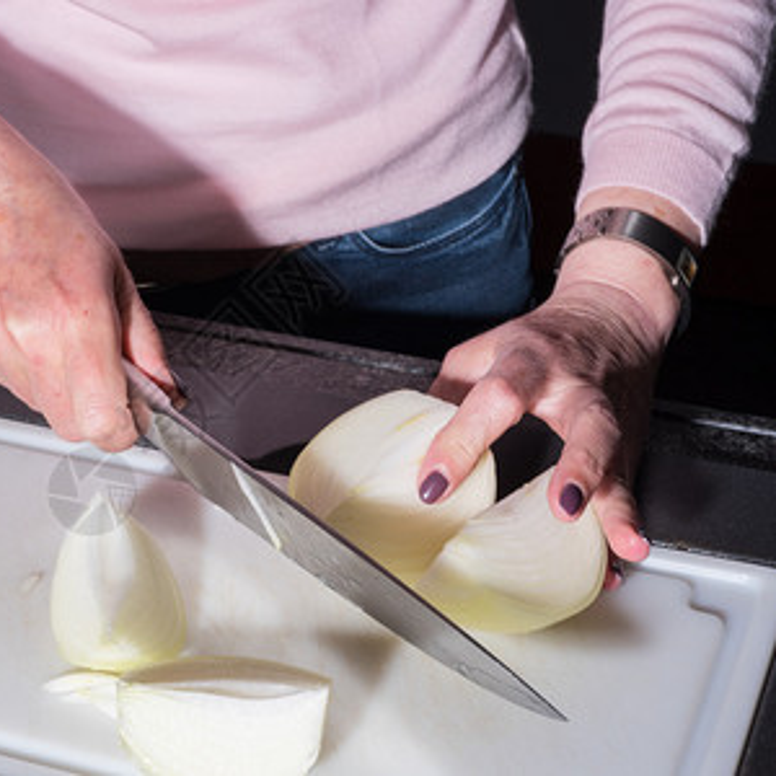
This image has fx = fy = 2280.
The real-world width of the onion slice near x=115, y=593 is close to 1.9 inches.
